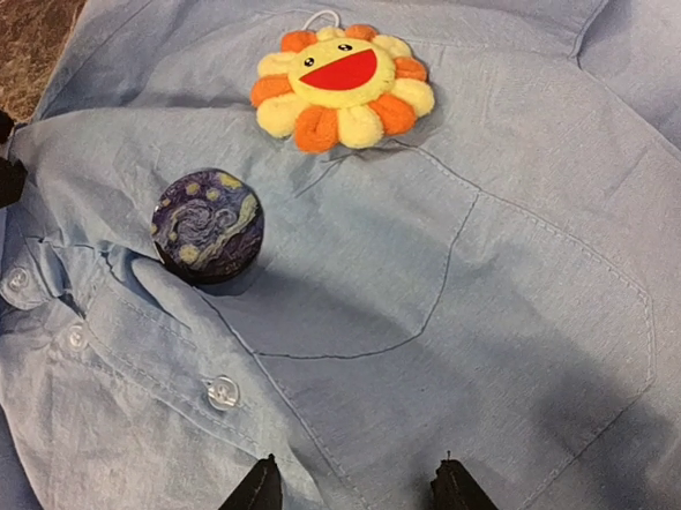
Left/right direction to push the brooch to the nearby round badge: left.
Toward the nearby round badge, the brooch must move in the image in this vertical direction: down.
